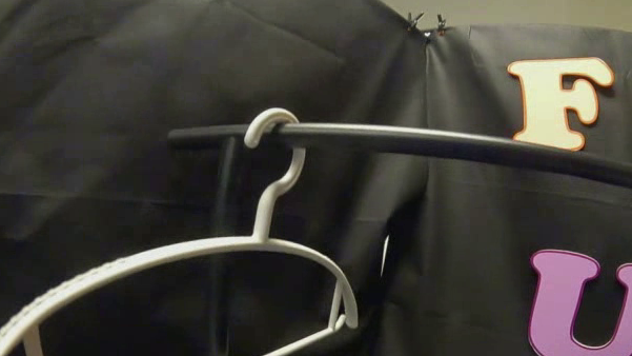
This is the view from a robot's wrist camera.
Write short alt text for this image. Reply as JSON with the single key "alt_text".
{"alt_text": "A white hanger on a dark bar in front of a black backdrop with colorful letters"}
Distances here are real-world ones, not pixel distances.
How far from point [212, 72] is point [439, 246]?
669 mm.
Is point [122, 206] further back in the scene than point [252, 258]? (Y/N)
N.
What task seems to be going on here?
Probably hanging up or taking down a hanger.
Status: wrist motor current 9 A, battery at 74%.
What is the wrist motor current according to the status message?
9 A
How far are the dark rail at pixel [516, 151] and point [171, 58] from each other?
477 mm.
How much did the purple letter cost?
The photo doesn't show what it cost, so I can't tell.
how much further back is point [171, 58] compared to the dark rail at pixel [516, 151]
291 mm.
